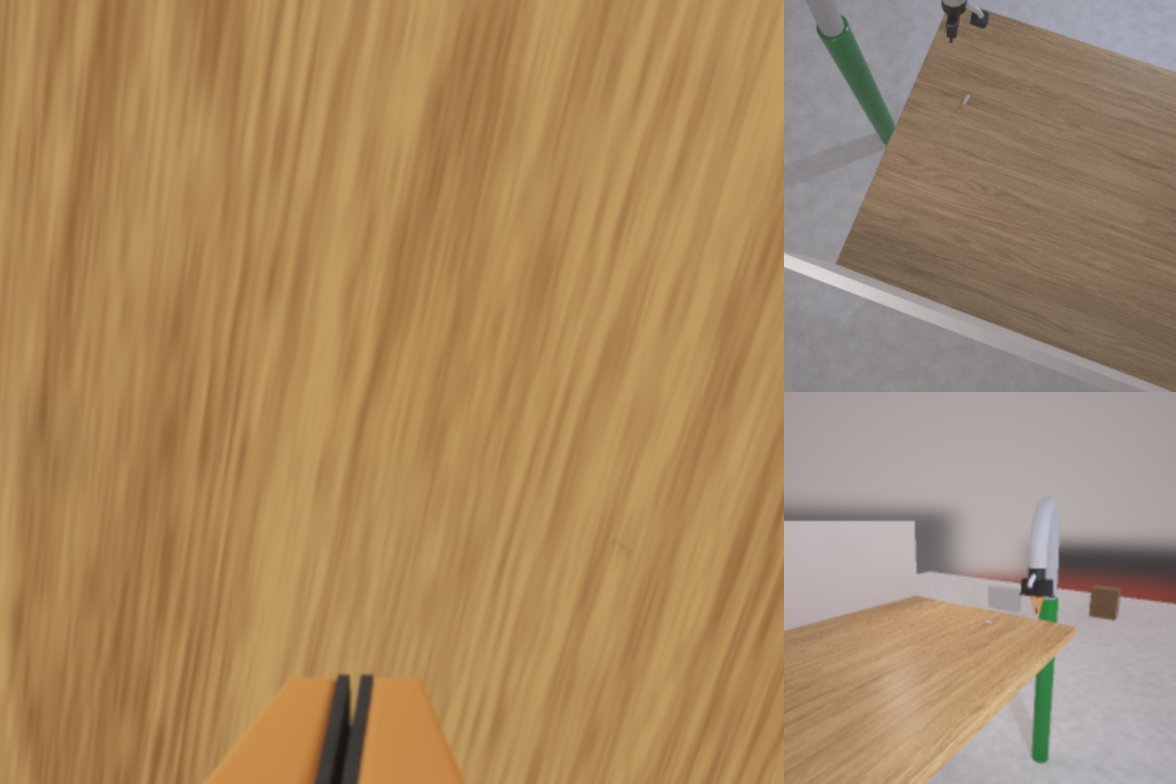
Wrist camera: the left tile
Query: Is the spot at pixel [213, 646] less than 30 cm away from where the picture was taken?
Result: Yes
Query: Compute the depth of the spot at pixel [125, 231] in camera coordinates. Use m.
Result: That's 0.136 m.
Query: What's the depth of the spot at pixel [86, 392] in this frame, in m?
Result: I'd say 0.144 m.
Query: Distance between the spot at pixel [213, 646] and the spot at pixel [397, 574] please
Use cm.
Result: Roughly 3.3 cm in a straight line.
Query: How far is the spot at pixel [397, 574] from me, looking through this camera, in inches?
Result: The camera is 5.8 in from the spot at pixel [397, 574].
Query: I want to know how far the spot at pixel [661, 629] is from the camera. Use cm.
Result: It's 14.7 cm away.
